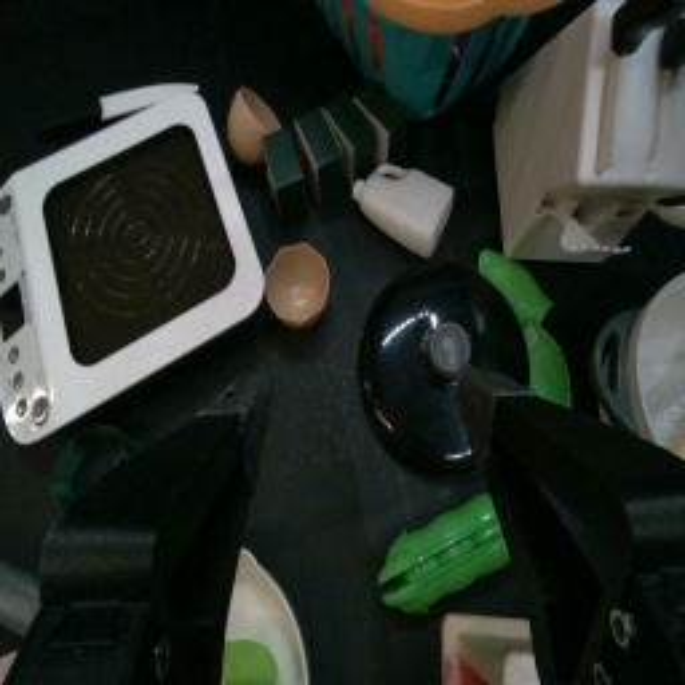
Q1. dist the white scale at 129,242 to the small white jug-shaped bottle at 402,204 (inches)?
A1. 7.4 in

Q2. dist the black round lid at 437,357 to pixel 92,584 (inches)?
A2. 8.6 in

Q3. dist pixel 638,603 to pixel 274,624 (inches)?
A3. 8.3 in

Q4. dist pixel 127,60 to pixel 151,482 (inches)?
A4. 15.1 in

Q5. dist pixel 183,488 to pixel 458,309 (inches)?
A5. 9.2 in

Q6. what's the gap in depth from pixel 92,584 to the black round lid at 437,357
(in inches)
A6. 7.6 in

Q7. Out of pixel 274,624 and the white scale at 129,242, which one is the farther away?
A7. the white scale at 129,242

